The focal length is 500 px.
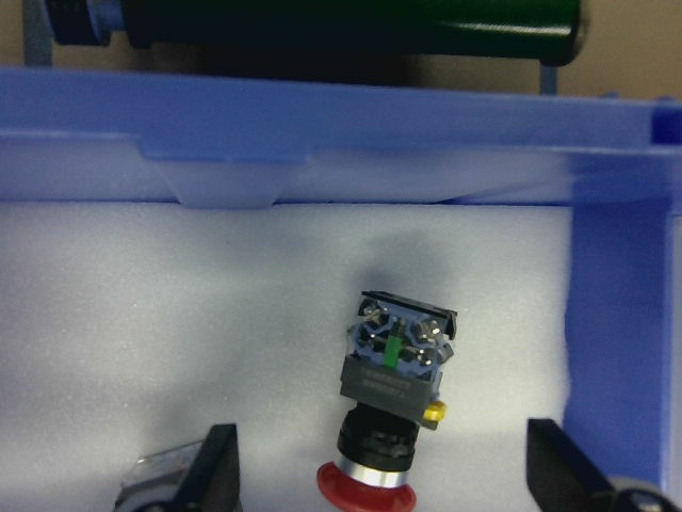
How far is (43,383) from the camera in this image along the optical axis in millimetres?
182

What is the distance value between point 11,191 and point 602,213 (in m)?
0.227

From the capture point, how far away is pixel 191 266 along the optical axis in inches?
7.58

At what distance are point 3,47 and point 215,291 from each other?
13.5 centimetres

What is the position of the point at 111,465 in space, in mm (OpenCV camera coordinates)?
(-88, 80, 188)

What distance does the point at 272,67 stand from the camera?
222mm

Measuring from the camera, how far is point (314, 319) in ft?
0.670

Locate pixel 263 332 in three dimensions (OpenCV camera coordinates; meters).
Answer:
(-0.032, 0.031, 0.200)

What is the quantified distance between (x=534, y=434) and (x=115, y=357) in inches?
5.84

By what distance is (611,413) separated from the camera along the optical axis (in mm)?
218

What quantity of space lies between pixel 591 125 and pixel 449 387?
143 mm

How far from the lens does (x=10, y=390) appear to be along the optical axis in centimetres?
17.9

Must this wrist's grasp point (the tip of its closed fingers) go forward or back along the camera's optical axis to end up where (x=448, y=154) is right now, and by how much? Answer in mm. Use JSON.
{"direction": "back", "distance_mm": 57}

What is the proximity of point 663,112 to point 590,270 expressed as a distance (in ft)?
0.418

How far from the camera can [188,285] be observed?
0.631 ft

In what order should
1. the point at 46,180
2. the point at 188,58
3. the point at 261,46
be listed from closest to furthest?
the point at 46,180 < the point at 261,46 < the point at 188,58

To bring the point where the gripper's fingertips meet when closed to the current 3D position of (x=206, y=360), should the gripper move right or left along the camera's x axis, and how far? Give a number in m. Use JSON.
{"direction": "left", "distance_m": 0.066}

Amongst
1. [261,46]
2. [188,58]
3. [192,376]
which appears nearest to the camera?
[261,46]

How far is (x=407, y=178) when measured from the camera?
0.458 feet

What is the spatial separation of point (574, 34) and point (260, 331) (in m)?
0.164

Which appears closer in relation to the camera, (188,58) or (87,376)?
(87,376)

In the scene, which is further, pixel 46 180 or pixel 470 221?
pixel 470 221

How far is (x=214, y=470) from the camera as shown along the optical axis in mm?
121

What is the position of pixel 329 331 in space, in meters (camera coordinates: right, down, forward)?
(-0.006, 0.031, 0.206)

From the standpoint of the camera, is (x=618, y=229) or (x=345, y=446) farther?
(x=618, y=229)

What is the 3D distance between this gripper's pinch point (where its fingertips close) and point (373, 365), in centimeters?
2.8

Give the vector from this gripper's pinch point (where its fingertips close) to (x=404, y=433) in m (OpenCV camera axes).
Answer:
(0.011, 0.007, 0.021)
